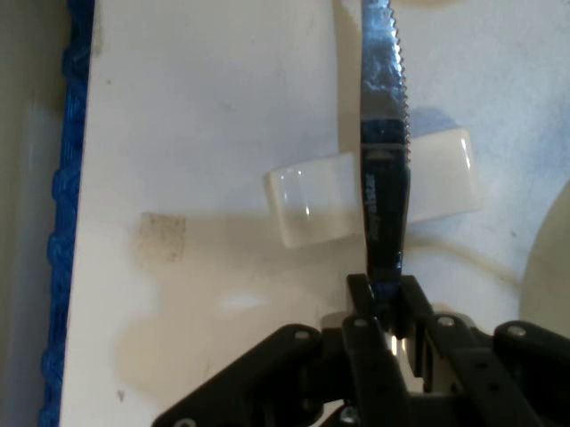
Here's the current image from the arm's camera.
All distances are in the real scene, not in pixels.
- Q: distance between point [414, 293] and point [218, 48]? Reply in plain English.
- The Euclidean distance from point [414, 293] to point [218, 48] measures 125 mm.
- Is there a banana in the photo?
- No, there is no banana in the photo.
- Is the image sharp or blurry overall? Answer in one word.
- Blurry
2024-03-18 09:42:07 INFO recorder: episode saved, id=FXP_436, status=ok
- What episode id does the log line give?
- The episode id in the log line is FXP_436.
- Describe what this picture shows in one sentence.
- A black robotic gripper holds a shiny metal knife with a serrated edge above a white surface, with a small white rectangular object beneath it and a blue woven-looking edge on the left.
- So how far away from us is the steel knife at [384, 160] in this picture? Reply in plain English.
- The scene depth at the steel knife at [384, 160] is 164 mm.
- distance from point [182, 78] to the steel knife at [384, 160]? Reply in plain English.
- distance from point [182, 78] to the steel knife at [384, 160] is roughly 100 mm
